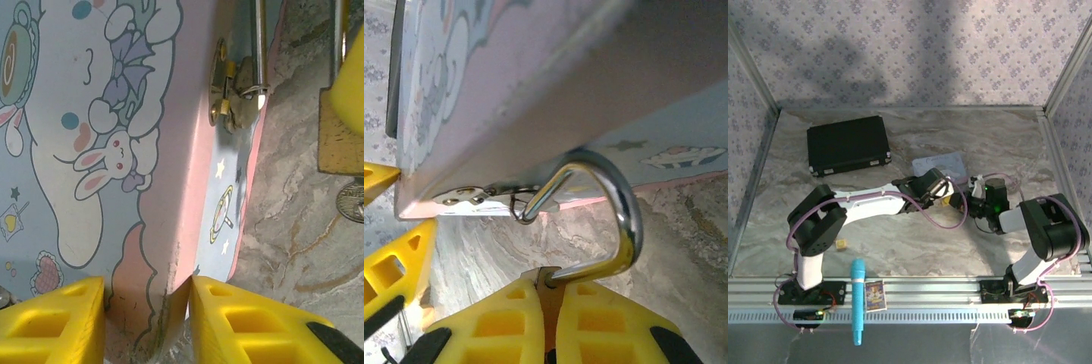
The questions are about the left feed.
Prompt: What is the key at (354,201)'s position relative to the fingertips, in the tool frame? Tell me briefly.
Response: 3.2 inches to the right, 0.6 inches up and 1.3 inches forward in the hand's frame.

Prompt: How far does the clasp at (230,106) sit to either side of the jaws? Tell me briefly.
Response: Roughly 1.0 inches to the right for the clasp at (230,106).

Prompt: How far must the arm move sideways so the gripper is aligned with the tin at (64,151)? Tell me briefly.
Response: Approximately 1.1 inches to the left.

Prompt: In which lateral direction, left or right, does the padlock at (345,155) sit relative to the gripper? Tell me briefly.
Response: That's right.

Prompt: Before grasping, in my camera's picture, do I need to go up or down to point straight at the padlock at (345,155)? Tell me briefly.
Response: Go up.

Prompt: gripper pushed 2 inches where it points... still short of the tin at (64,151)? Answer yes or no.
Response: no

